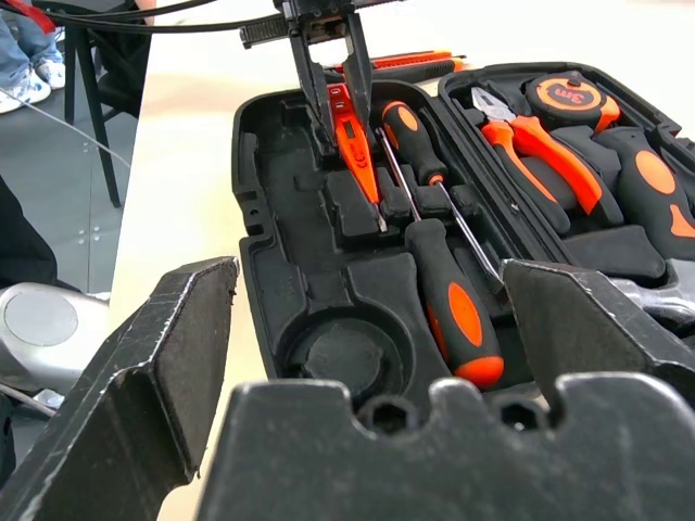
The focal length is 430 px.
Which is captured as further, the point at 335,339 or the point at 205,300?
the point at 335,339

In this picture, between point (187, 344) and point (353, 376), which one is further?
point (353, 376)

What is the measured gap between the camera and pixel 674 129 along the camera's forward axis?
0.921 feet

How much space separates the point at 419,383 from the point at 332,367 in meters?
0.037

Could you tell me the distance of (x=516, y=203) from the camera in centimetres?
23.6

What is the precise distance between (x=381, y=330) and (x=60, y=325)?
33.0cm

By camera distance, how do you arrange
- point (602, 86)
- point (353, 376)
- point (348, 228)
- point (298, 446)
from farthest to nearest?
point (602, 86), point (348, 228), point (353, 376), point (298, 446)

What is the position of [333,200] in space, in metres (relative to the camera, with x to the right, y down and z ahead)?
(-0.006, -0.032, 0.245)

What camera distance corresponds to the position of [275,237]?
220 mm

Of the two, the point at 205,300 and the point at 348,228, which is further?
the point at 348,228

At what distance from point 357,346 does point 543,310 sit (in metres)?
0.115

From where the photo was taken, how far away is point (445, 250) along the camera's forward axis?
21.7cm

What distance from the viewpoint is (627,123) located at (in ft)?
0.976

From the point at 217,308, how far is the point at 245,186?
0.523 feet

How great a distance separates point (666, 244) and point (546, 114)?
126 millimetres

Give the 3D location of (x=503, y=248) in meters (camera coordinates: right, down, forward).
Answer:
(0.083, -0.004, 0.225)

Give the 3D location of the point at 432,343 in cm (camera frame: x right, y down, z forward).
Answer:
(3.8, 3.8, 18.4)

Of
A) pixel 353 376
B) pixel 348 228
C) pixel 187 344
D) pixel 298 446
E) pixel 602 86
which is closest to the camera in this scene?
pixel 298 446

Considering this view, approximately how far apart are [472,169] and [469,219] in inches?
1.31

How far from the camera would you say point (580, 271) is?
75mm

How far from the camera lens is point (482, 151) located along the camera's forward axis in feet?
0.865

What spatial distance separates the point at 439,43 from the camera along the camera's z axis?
42.3 cm

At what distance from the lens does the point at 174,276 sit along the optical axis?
0.077 meters
